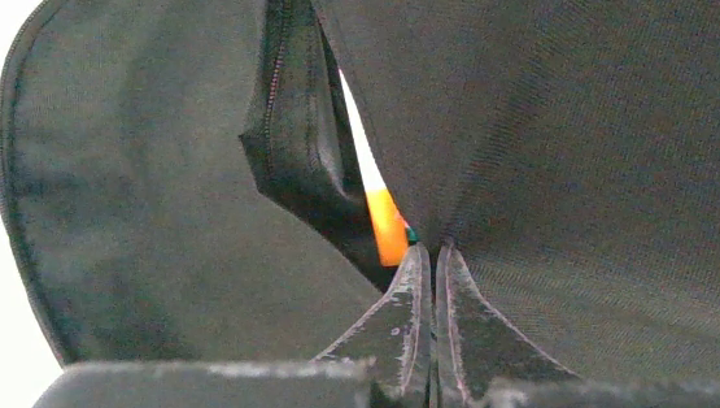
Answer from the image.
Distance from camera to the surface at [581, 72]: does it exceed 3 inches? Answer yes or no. Yes
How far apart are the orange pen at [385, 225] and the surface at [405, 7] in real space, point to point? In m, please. 0.080 metres
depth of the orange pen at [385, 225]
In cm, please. 21.4 centimetres
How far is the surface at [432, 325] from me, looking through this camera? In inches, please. 3.7 inches
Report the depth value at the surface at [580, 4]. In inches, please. 7.1 inches
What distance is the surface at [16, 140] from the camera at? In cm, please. 28.4 centimetres
